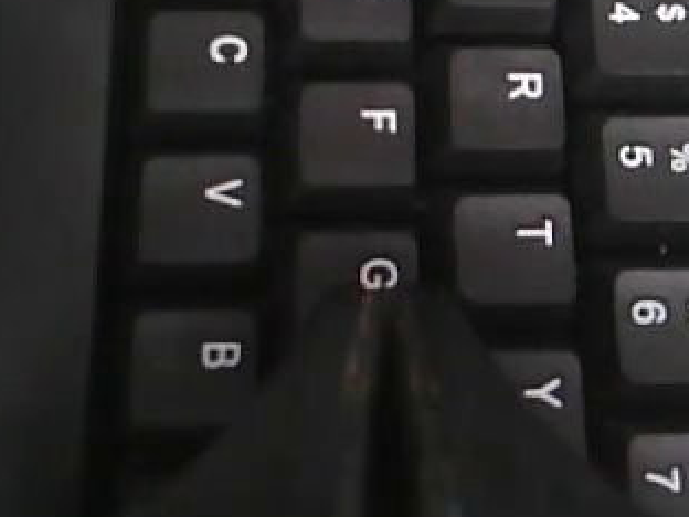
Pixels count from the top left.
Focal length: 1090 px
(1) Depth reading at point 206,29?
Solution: Approximately 0.136 m.
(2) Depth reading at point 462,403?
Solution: Approximately 0.090 m.
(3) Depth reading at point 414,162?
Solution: Approximately 0.134 m.
